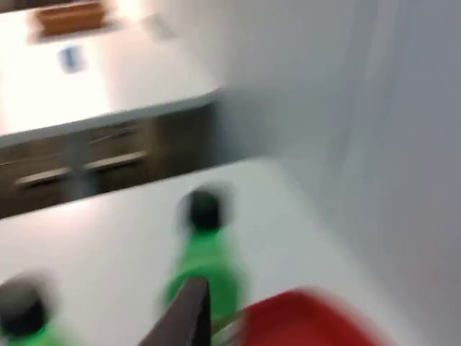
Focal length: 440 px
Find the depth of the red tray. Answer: 49.8 centimetres
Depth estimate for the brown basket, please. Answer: 160.5 centimetres
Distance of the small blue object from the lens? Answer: 127.6 centimetres
